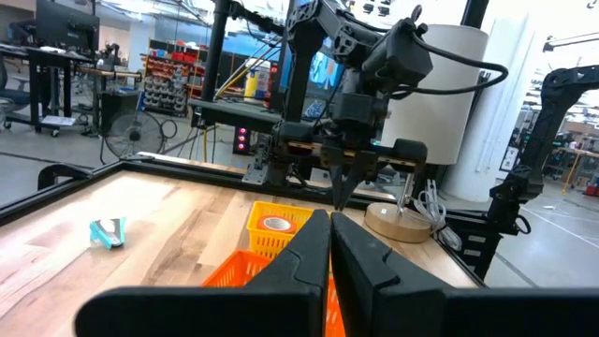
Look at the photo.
Please estimate how far the teal stapler remover lies ahead of the gripper tips along its pointing axis. No need to be exact.
Close to 268 mm.
how far left-right is the teal stapler remover relative to the hand
No need to be exact.
Maybe 281 mm to the left.
Up or down in my own frame, to aim at the teal stapler remover?
Down, toward the teal stapler remover.
